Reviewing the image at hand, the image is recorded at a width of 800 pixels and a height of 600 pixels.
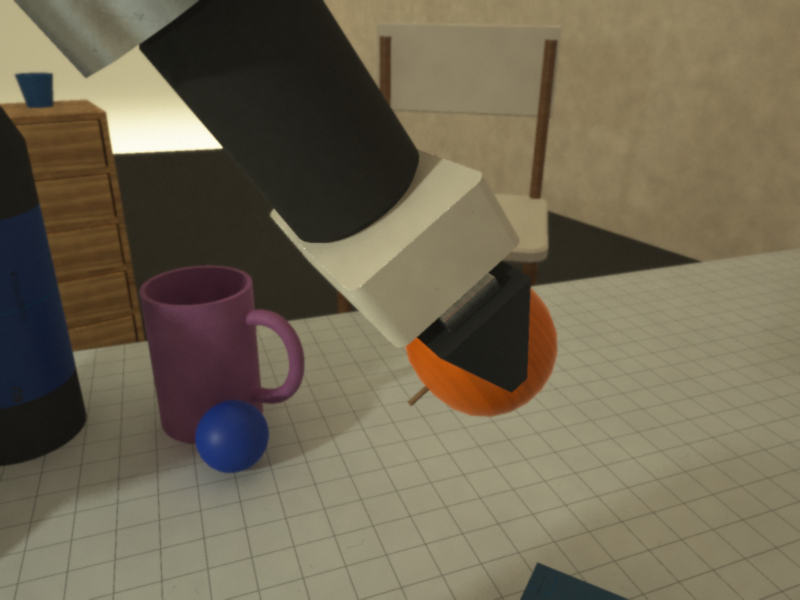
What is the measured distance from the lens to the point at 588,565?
0.32 metres

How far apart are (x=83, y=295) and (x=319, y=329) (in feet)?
4.14

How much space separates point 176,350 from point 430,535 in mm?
183

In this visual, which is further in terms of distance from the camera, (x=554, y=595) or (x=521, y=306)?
(x=554, y=595)

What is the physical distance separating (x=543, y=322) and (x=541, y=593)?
0.12 meters

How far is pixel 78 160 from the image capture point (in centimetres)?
147.7

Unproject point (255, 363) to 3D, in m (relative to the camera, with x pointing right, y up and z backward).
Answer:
(-0.095, -0.042, -0.416)

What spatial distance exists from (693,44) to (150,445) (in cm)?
252.4

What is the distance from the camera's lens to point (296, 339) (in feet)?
1.28

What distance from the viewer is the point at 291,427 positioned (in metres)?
0.42

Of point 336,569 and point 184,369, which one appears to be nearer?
point 336,569

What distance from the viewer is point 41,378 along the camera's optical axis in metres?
0.38

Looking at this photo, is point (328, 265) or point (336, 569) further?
point (336, 569)

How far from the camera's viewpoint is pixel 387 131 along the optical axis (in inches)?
7.53

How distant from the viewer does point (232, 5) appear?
156 millimetres

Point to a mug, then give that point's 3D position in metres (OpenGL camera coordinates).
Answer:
(209, 345), at (-0.115, -0.027, -0.380)

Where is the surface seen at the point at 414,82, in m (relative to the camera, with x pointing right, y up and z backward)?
(0.035, 0.519, -1.506)

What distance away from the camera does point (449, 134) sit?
3.66m
